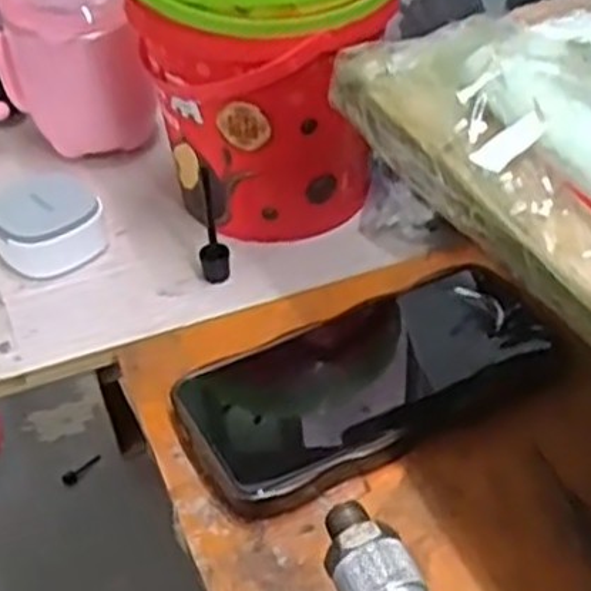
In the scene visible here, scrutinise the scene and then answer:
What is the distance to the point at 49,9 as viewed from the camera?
0.506 metres

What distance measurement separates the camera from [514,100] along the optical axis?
1.022 ft

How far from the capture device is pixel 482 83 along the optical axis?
1.054 ft

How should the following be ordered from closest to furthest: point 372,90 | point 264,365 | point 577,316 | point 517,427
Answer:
point 577,316 → point 372,90 → point 517,427 → point 264,365

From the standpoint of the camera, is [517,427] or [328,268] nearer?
[517,427]

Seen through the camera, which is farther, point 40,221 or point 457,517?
point 40,221

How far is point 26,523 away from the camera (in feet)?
4.047

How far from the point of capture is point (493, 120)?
1.018 feet

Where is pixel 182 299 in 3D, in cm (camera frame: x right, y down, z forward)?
(-5.6, 0.2, 47.2)

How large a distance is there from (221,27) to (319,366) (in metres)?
0.222

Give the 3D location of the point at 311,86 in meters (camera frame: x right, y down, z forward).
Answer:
(0.007, -0.096, 0.440)

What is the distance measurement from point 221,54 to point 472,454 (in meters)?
0.206

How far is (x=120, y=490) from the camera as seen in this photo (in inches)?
48.72

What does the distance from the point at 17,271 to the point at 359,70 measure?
22.5cm

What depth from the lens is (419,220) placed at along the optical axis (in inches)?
19.90

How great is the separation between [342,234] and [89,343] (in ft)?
0.488

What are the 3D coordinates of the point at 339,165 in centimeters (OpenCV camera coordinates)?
(2.2, -6.5, 47.8)

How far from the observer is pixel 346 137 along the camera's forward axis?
46.5cm

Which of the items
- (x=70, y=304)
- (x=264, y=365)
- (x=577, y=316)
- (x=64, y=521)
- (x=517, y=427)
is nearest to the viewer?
(x=577, y=316)

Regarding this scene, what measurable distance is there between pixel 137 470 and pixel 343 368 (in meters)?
0.730

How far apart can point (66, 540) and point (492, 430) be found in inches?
36.21

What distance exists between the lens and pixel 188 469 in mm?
388

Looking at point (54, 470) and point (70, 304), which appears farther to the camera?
point (54, 470)
